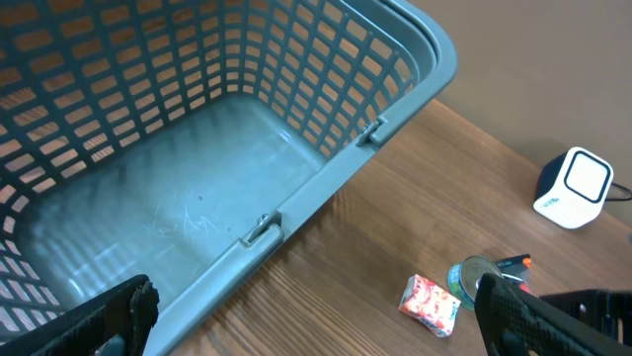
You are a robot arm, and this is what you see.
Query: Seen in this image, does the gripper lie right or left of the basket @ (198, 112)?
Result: right
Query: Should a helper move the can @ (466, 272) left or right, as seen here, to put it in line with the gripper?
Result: left
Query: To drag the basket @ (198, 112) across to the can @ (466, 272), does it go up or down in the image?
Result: down
